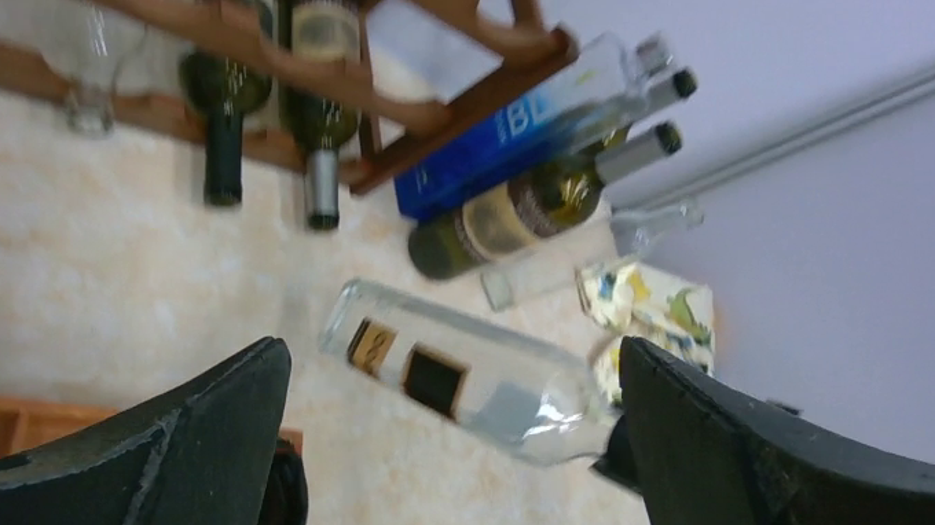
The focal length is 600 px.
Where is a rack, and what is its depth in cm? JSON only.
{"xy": [216, 24], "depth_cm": 37.0}
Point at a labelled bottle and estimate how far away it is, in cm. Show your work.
Position in the image: (495, 378)
Endpoints: (448, 418), (497, 325)
Apparent size = sqrt((497 - 448)^2 + (418 - 325)^2) = 105 px
Actual size ≈ 6.2 cm
Depth = focal length * actual size / apparent size = 600 * 6.2 / 105 = 35.4 cm
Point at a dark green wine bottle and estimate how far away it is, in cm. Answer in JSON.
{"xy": [545, 202], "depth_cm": 53.5}
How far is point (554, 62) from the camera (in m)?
0.450
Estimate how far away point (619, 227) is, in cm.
61.0
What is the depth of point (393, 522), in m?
0.518
